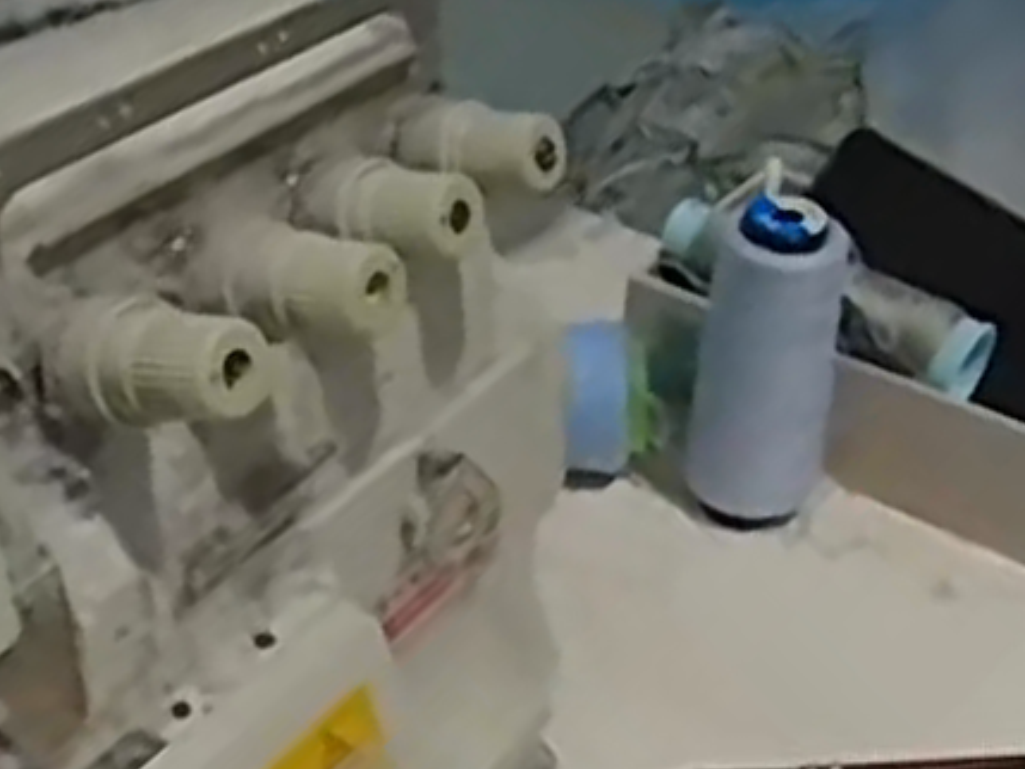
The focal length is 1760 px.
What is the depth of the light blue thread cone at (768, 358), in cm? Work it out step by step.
Edges: (787, 193), (743, 526)
Physical size ~ 10.8 cm
Apparent size = sqrt((787 - 743)**2 + (526 - 193)**2) = 336 px
Depth = focal length * physical size / apparent size = 1760 * 10.8 / 336 = 56.6 cm
